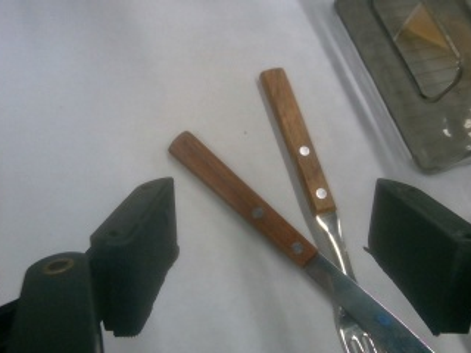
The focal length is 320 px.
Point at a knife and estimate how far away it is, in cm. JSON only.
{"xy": [392, 334], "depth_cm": 16.1}
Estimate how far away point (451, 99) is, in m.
0.164
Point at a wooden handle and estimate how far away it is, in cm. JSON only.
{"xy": [190, 152], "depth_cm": 17.7}
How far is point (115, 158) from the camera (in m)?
0.183
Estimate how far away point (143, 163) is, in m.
0.184
